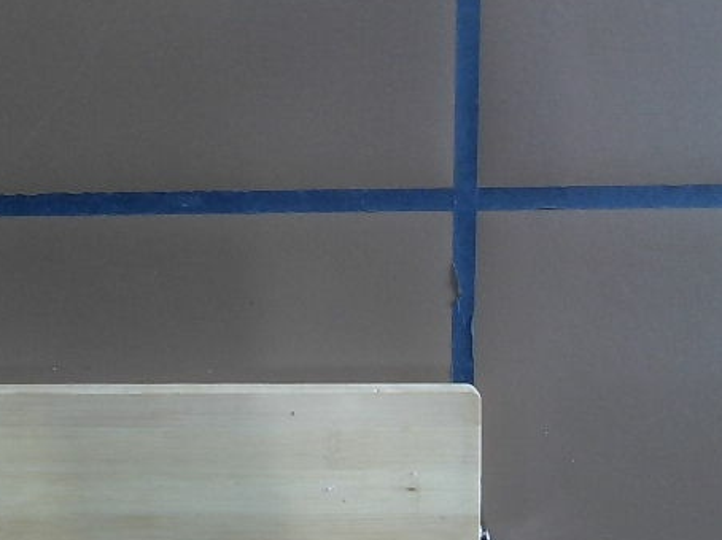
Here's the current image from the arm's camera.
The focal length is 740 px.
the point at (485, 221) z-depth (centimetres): 32.7
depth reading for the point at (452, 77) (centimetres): 32.3
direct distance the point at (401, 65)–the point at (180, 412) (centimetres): 17.8
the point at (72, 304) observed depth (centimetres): 32.5
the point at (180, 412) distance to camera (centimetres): 31.5
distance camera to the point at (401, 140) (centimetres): 32.4
